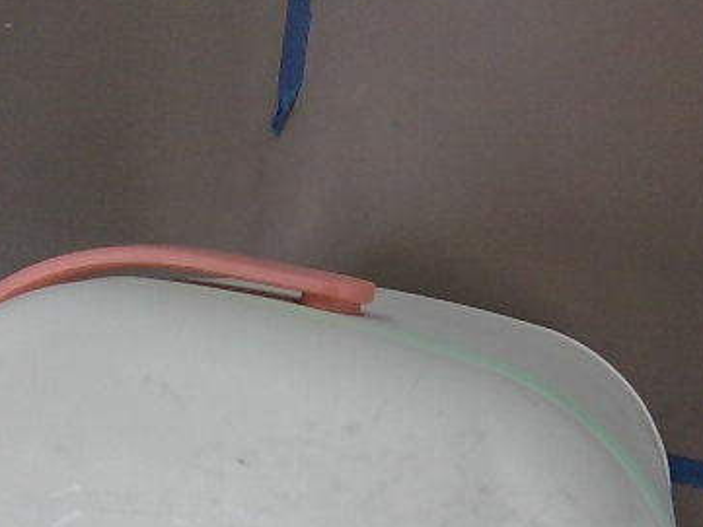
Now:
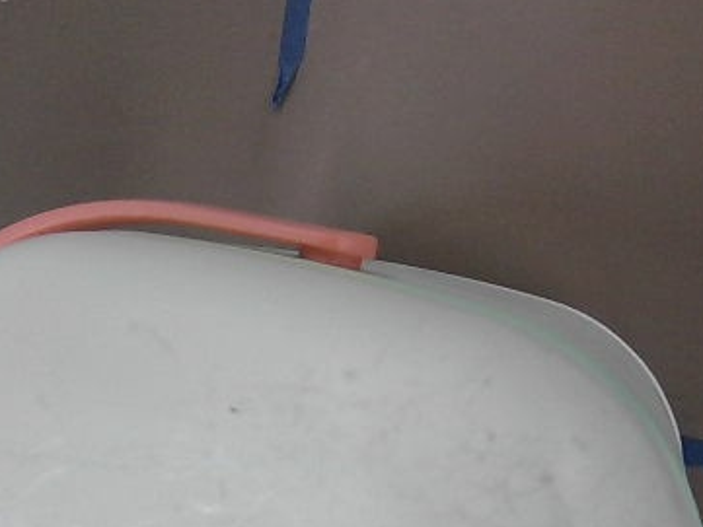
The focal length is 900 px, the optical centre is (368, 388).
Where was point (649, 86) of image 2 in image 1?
[638, 116]
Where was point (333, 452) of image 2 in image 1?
[336, 501]
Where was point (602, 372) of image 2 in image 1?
[588, 423]
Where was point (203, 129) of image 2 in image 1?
[204, 154]
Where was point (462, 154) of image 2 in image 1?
[457, 181]
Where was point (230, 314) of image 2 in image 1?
[237, 368]
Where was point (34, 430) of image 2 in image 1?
[51, 476]
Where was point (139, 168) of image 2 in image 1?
[141, 191]
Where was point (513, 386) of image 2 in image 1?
[504, 440]
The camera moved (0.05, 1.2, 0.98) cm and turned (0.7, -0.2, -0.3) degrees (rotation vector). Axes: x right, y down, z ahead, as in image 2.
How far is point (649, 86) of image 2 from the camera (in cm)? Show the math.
Match in image 1: (638, 116)
Lens distortion: small
Without the rotation = (638, 116) rotated by (-0.7, 0.2, 0.3) degrees = (642, 129)
Parallax in y = 129 − 86 = 43 px
Pixels from centre = 129 − 388 = -259 px
Depth = (focal length × move down − pixels from centre × move ahead) ÷ parallax = (900 × 1.2 − (-259) × 0.98) ÷ 43 = (1080 − (-253.82)) ÷ 43 = 1333.82 ÷ 43 = 31.0 cm
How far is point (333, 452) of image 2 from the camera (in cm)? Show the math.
Match in image 1: (336, 501)
Lens distortion: small
Without the rotation = (336, 501) rotated by (-0.7, 0.2, 0.3) degrees = (338, 512)
Parallax in y = 512 − 452 = 60 px
Pixels from centre = 512 − 388 = 124 px
Depth = (focal length × move down − pixels from centre × move ahead) ÷ parallax = (900 × 1.2 − 124 × 0.98) ÷ 60 = (1080 − 121.52) ÷ 60 = 958.48 ÷ 60 = 16.0 cm
